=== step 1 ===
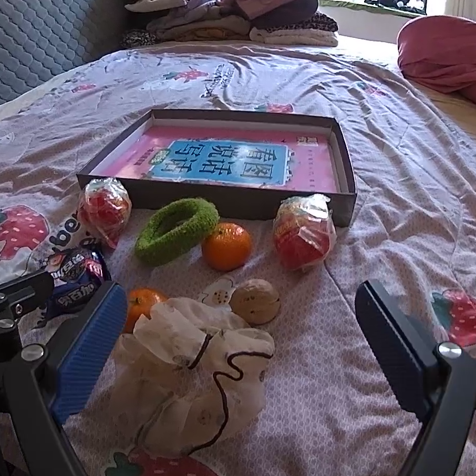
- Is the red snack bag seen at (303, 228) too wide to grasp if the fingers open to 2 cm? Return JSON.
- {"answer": true}
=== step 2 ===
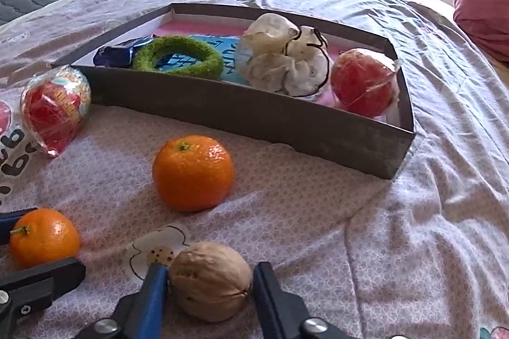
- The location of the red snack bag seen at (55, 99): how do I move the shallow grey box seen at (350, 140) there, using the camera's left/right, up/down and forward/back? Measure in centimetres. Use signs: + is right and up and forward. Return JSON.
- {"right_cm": -18.8, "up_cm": 3.0, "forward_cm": 0.5}
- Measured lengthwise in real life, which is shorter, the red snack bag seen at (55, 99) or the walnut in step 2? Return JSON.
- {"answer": "walnut"}
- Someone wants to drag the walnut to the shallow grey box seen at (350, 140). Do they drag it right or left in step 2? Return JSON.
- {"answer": "right"}
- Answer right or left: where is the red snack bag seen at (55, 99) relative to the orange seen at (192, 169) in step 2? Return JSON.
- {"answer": "left"}
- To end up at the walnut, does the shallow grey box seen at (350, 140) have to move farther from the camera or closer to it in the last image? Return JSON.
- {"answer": "closer"}
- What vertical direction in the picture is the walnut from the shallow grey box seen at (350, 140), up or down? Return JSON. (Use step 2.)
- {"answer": "down"}
